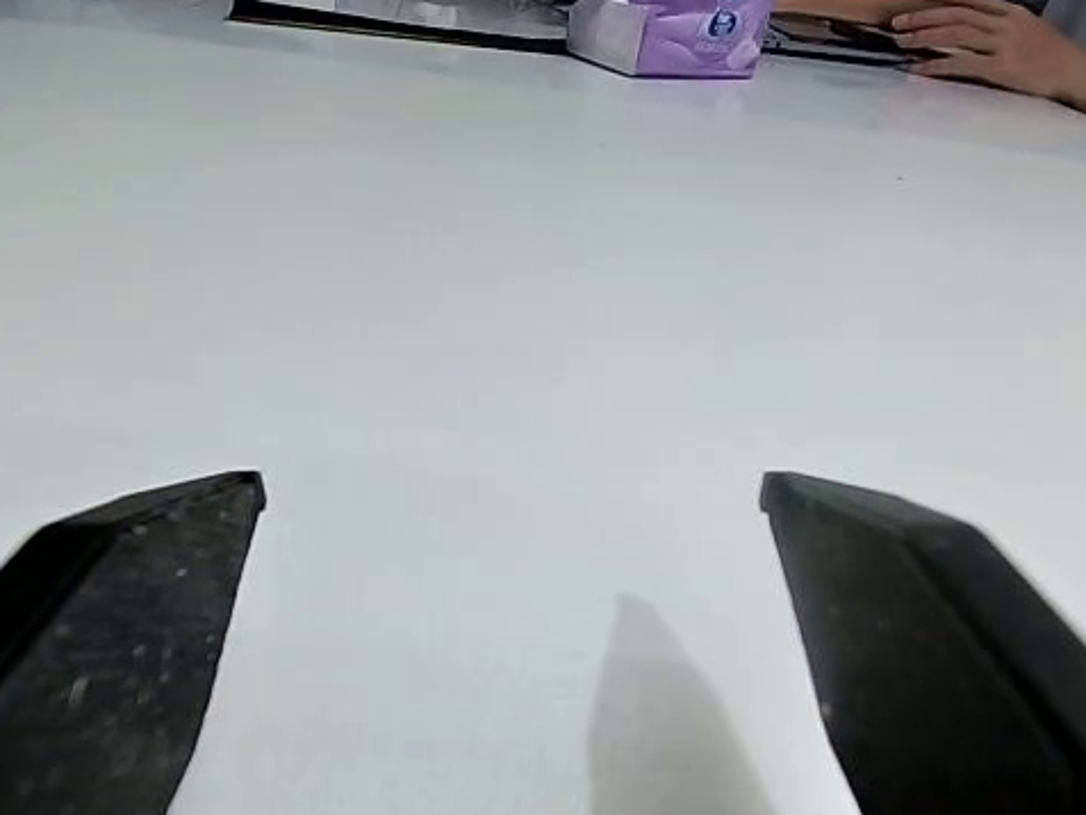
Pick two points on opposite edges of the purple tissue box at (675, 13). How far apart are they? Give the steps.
Actual size ≈ 13.5 cm
Opposite edges: (572, 13), (768, 13)
Apparent size = 768 − 572 = 196 px
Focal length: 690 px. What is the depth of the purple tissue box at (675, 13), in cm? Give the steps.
Distance from the camera = focal length × actual size ÷ apparent size = 690 × 13.5 ÷ 196 = 47.5 cm
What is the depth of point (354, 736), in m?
0.090
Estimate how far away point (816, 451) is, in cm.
14.8
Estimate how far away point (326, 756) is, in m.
0.087
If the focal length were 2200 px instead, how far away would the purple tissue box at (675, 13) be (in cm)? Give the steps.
Distance from the camera = focal length × actual size ÷ apparent size = 2200 × 13.5 ÷ 196 = 151.5 cm
